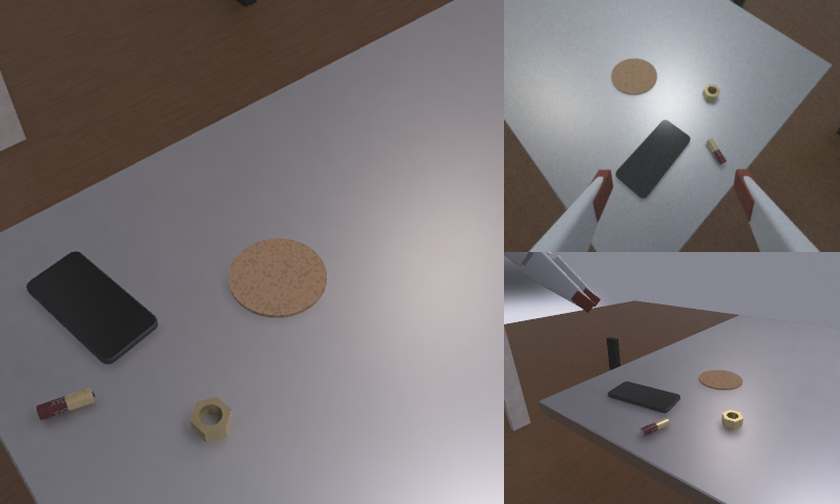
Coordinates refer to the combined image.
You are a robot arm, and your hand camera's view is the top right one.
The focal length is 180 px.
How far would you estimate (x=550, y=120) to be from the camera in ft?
1.164

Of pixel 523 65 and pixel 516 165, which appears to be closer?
pixel 523 65

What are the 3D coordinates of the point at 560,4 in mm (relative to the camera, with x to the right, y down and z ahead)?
(-306, -334, 507)

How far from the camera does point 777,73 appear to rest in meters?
0.461

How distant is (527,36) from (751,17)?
1.991 ft

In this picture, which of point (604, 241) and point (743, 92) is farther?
point (743, 92)

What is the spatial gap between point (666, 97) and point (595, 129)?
0.521 feet

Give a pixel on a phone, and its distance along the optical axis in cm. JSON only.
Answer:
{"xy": [653, 159], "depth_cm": 33.1}

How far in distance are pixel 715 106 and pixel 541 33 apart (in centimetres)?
45.5

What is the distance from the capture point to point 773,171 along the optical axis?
1180 millimetres

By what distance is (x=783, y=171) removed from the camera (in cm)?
118.6

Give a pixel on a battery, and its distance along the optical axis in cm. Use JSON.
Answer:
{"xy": [716, 152], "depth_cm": 34.1}

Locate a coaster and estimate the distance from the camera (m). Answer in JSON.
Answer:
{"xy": [634, 76], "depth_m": 0.414}

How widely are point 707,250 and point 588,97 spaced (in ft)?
3.222

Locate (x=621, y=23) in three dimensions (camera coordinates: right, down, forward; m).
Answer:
(-0.136, -0.272, 0.493)

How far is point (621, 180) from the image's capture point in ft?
1.019

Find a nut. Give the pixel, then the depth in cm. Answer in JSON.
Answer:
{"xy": [712, 89], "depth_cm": 41.2}

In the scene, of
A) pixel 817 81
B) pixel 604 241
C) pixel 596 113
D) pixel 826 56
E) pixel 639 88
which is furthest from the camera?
pixel 826 56

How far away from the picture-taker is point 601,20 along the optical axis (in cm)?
49.2

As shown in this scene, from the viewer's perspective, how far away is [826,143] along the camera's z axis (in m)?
1.305

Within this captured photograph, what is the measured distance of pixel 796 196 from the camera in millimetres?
1123
